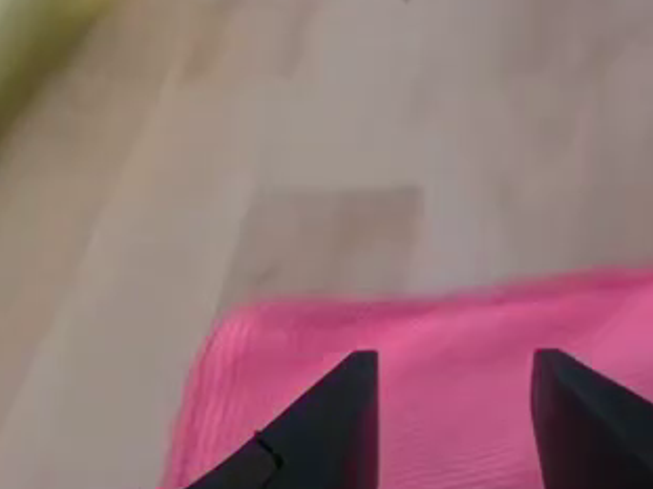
Q: how far away is the surface at (372, 448) from the camera in this shot
A rough figure will do. Say it as you would aloud.
A: Nine centimetres.
Q: Find out if the surface at (488, 328) is farther than 40 centimetres from the camera
(yes/no)
A: No.
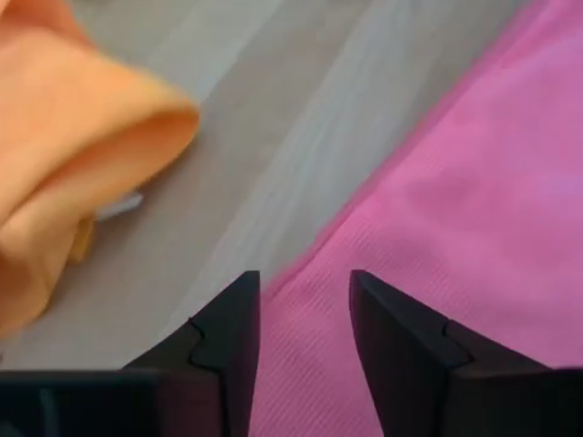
Q: how far away is the surface at (34, 192) from the camera in this shot
A rough figure will do. Say it as you would aloud.
A: Thirteen centimetres.
Q: Find out if the surface at (63, 196) is farther than 9 centimetres from the camera
(yes/no)
A: Yes.
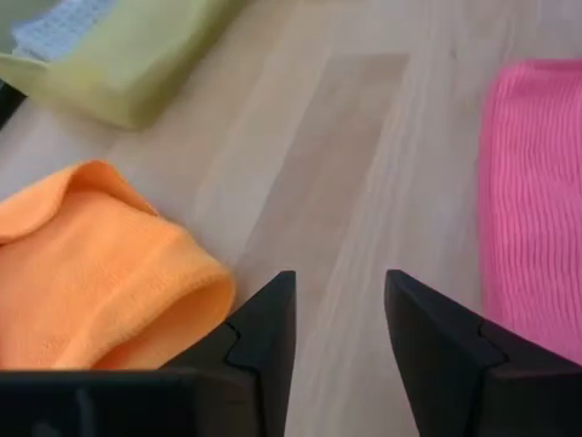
Q: how far away is the surface at (549, 278) from the camera in this shot
A rough figure will do. Say it as you would aloud.
A: Thirteen centimetres.
Q: Find out if the surface at (229, 72) is farther than 20 centimetres from the camera
(yes/no)
A: Yes.
